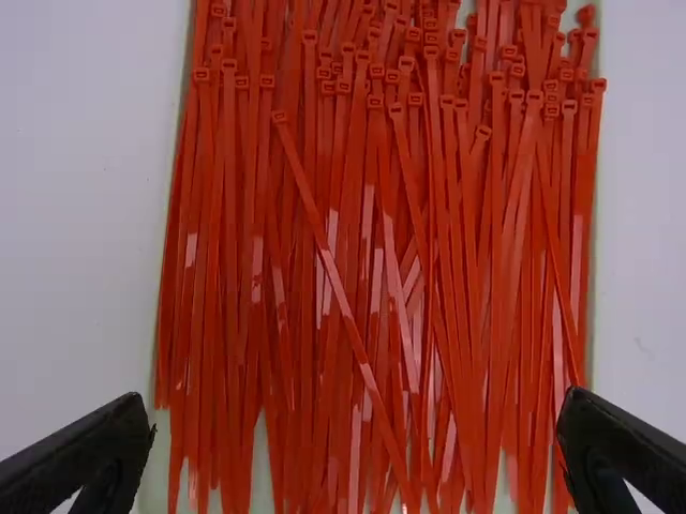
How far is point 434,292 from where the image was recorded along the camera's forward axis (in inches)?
9.76

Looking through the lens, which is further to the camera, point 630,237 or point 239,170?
point 630,237

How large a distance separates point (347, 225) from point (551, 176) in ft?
0.439

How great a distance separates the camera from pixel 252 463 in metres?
0.235

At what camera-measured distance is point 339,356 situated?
9.47 inches

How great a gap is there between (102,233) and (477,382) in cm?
23.4

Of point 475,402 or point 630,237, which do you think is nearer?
point 475,402

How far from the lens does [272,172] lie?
0.804ft

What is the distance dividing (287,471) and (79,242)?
17.5cm

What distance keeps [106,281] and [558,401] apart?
276 mm

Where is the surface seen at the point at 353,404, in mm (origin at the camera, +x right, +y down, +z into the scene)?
(0, 82, 239)

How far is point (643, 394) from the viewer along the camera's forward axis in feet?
0.872

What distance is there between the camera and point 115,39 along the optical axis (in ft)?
0.813

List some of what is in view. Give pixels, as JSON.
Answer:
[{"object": "red cable ties", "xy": [386, 269]}]

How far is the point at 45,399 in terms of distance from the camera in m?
0.228

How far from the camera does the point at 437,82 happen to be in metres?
0.257

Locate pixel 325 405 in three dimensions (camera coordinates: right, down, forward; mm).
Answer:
(-15, 81, 236)

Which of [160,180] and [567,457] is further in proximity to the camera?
[160,180]
